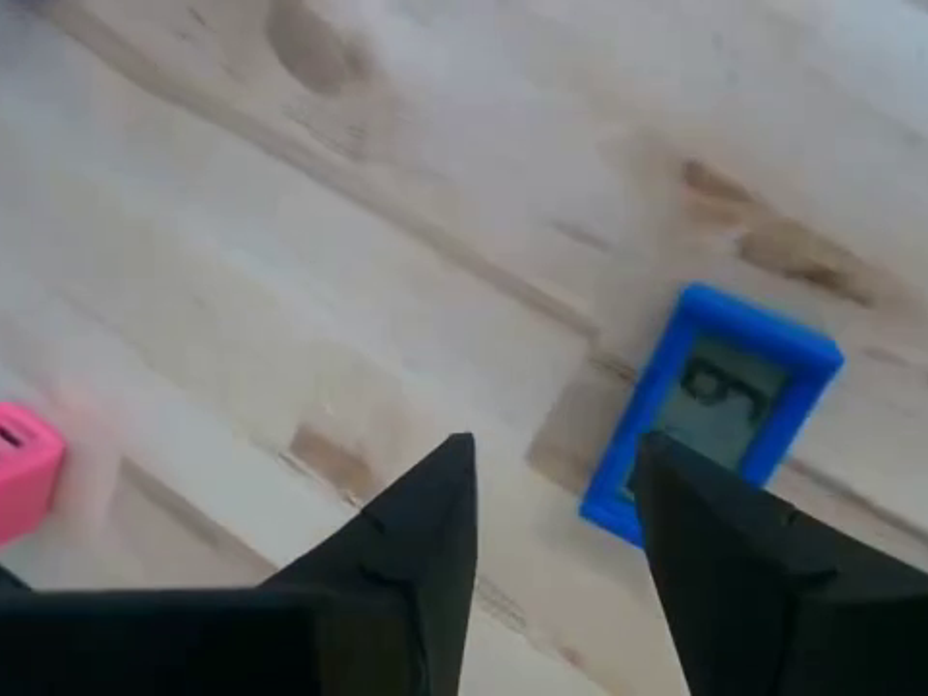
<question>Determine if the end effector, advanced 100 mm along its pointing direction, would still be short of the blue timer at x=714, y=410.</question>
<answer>no</answer>
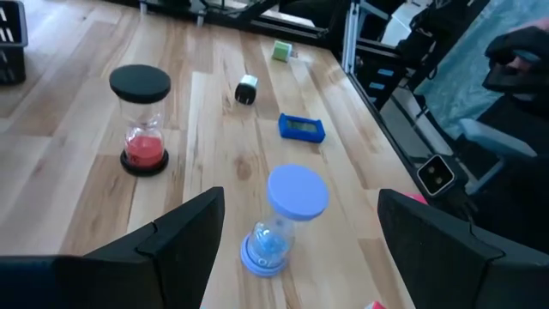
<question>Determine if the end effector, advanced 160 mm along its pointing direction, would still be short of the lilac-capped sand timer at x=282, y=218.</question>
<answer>no</answer>
